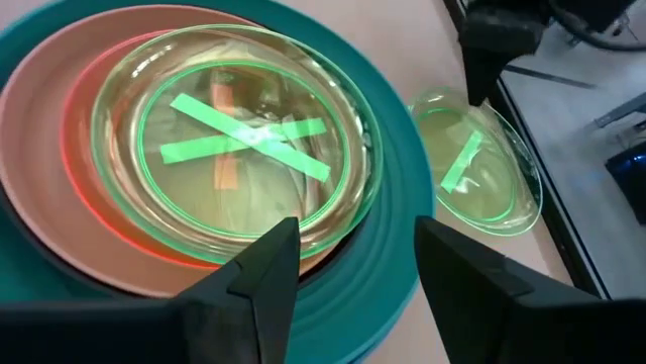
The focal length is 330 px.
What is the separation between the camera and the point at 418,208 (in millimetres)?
217

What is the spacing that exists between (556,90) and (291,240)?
2978 mm

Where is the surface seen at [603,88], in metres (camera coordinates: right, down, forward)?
(2.397, -0.783, 2.763)

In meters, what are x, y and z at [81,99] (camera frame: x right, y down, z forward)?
(-0.117, -0.040, 0.159)

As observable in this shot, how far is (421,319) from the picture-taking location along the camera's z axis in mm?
226

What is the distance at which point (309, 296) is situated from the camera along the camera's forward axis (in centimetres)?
16.6

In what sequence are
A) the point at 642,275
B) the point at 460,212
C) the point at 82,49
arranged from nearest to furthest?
the point at 82,49
the point at 460,212
the point at 642,275

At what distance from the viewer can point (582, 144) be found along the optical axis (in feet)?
7.25

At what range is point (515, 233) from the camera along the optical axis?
0.30 meters

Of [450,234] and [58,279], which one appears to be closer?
[450,234]

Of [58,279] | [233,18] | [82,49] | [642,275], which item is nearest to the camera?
[58,279]

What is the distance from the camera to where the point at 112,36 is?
0.581 ft

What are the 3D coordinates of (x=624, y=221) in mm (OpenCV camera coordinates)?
(1858, 253, 1992)

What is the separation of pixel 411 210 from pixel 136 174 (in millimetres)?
161

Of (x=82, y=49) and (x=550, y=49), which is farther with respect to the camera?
(x=550, y=49)

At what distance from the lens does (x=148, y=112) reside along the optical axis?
0.568ft

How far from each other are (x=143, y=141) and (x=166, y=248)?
0.192 feet

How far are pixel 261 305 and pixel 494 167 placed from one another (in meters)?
0.33

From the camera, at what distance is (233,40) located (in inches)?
8.01

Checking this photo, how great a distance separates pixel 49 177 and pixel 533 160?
15.72 inches

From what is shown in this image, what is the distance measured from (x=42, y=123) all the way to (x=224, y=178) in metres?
0.08

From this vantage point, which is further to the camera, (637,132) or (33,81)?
(637,132)

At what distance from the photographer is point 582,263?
300 mm
